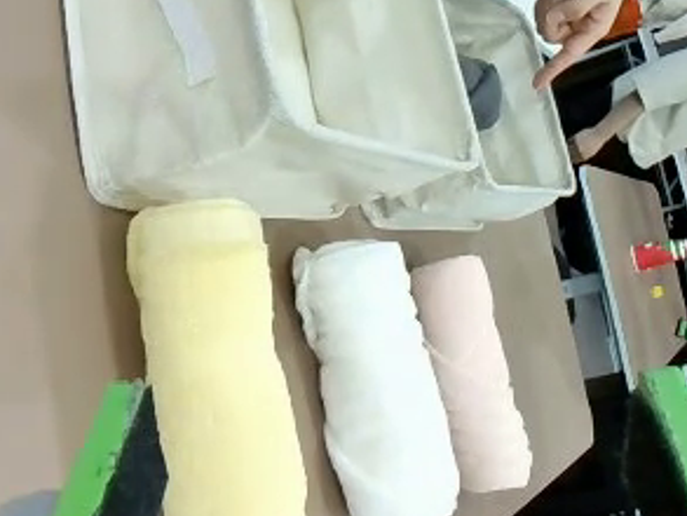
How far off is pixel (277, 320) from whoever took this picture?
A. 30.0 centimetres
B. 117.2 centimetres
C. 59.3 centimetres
C
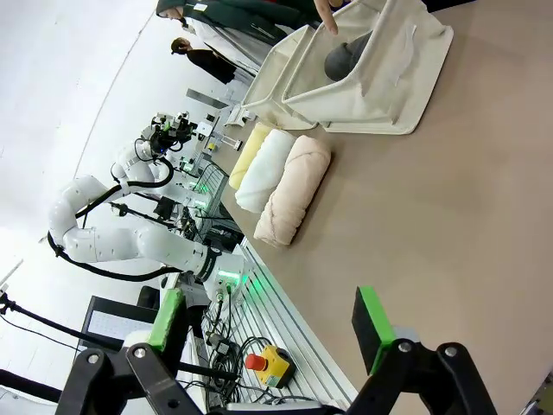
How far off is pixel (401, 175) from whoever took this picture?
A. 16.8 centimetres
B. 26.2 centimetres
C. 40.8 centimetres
C
